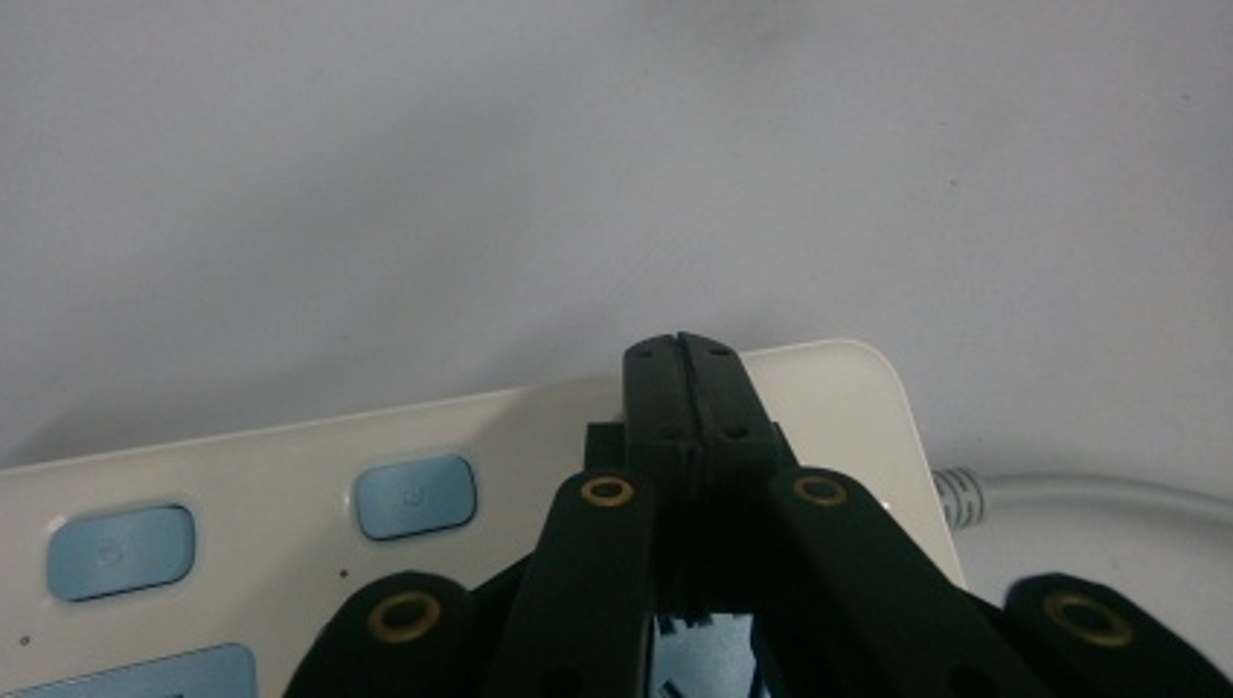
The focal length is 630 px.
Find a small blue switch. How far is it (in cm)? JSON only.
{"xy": [414, 495], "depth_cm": 10.1}
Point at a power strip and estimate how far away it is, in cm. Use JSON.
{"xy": [260, 487], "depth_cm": 9.8}
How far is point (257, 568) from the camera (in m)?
0.095
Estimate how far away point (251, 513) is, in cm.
9.7
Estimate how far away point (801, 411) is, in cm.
11.7
